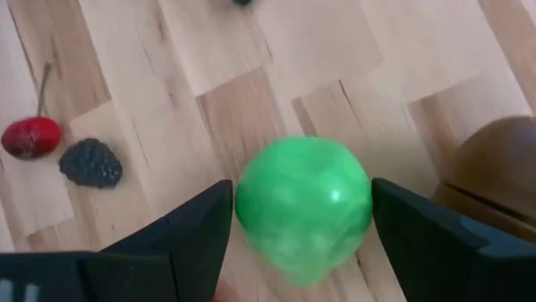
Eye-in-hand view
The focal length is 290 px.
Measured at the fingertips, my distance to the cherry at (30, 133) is 0.141 m.
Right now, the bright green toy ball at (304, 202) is 0.018 m from the gripper tips.
